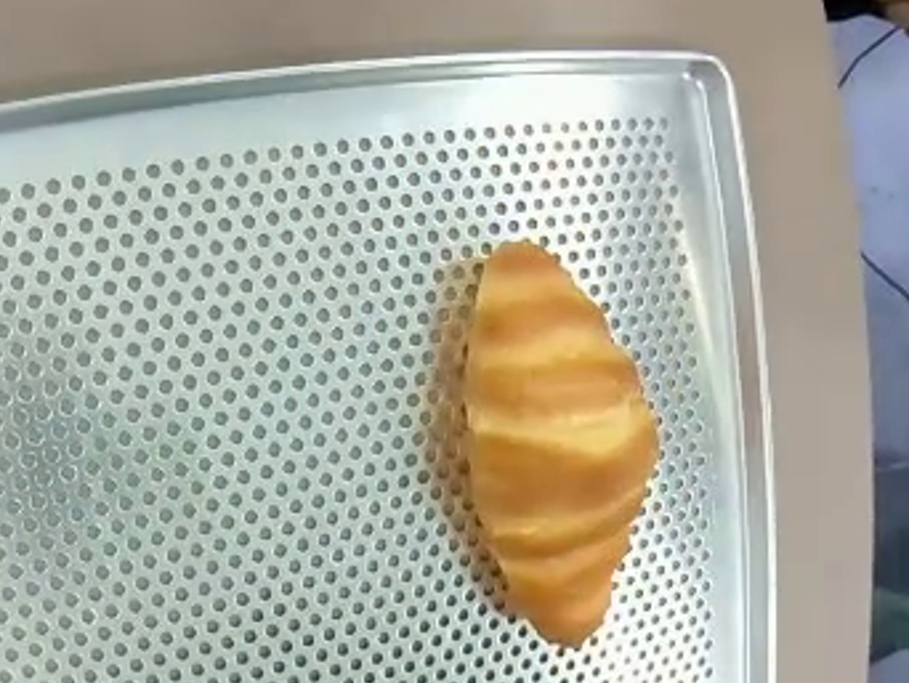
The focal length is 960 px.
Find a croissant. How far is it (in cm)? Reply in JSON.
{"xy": [559, 413], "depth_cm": 30.3}
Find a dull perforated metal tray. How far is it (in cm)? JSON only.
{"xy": [51, 394], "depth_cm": 30.0}
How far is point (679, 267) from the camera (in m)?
0.364
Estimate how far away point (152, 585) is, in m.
0.316
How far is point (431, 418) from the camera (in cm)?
33.9
